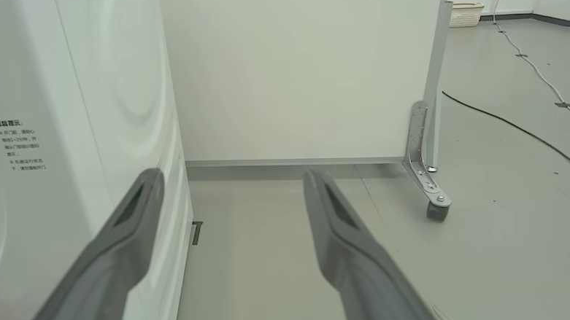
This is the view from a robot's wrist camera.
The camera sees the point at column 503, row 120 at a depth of 128 cm.
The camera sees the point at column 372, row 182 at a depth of 95 cm.
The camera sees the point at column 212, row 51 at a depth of 74 cm.
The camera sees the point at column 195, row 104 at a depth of 80 cm.
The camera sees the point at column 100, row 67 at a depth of 30 cm.
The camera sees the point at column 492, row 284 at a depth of 69 cm.
